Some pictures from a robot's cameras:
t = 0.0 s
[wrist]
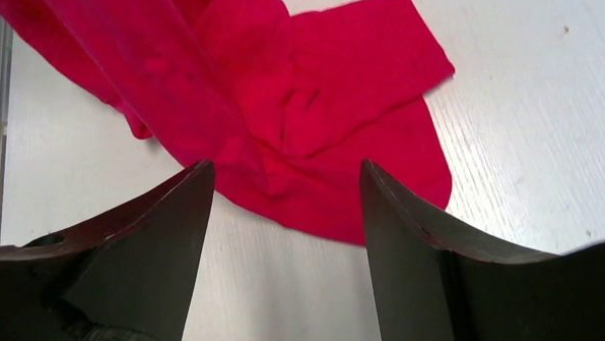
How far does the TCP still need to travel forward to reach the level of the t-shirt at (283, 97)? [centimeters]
15.2 cm
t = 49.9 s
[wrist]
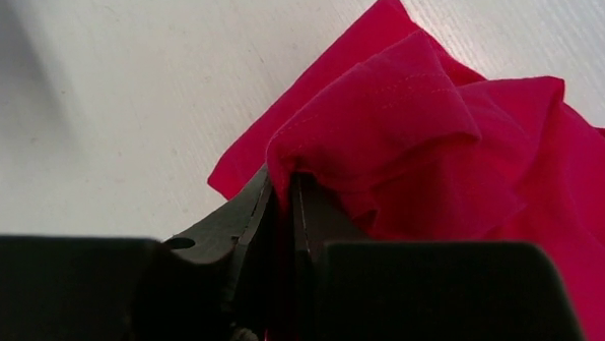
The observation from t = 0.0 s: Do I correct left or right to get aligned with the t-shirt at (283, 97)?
Left
